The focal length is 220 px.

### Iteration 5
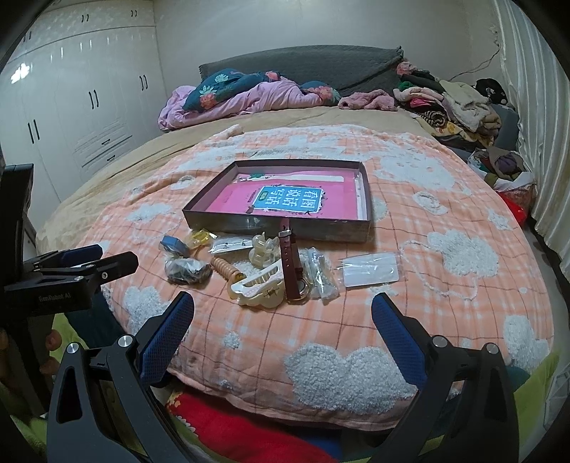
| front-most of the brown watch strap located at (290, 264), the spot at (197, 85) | the brown watch strap located at (290, 264) |
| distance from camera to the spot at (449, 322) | 188 millimeters |
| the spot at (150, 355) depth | 66 millimeters |

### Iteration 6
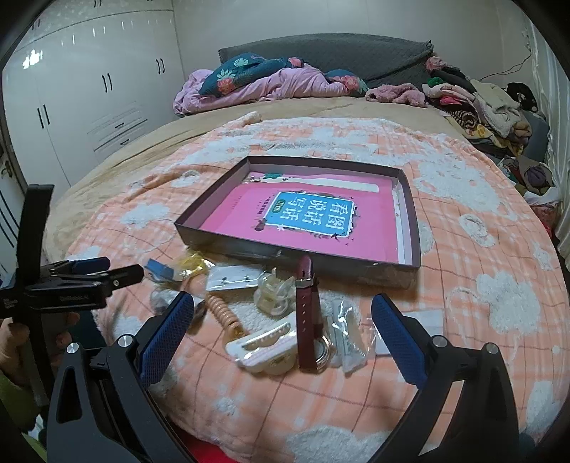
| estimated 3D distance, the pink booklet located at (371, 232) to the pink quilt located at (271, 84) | 1474 millimeters |
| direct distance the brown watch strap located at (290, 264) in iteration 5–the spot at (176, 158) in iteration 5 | 735 millimeters |
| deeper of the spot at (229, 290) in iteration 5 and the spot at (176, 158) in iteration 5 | the spot at (176, 158) in iteration 5 |
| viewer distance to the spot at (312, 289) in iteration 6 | 179 millimeters |
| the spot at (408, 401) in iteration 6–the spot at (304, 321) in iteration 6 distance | 128 millimeters |
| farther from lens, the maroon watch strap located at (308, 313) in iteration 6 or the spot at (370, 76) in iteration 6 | the spot at (370, 76) in iteration 6 |
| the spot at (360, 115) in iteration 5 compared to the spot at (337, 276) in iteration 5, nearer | the spot at (337, 276) in iteration 5 |
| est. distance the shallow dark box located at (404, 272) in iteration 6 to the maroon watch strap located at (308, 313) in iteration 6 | 103 millimeters |
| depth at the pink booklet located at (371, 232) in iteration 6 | 277 millimeters |
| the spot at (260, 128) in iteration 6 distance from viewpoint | 709 millimeters |
